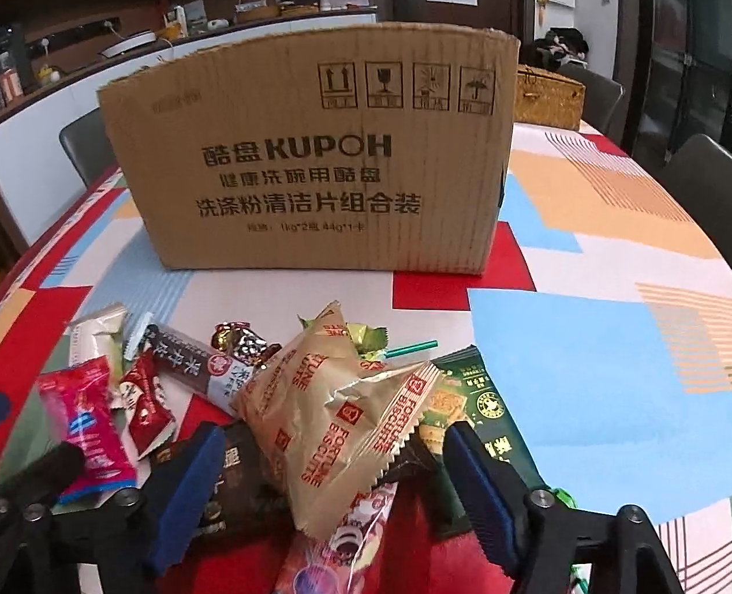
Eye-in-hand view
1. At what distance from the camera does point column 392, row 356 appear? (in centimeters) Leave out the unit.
18.5
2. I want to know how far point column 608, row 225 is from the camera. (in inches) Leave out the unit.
11.1
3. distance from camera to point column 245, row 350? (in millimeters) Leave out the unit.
169
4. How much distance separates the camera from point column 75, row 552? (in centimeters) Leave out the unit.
4.4
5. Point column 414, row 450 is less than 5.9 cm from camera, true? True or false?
false
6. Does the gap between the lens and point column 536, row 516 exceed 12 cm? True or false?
false
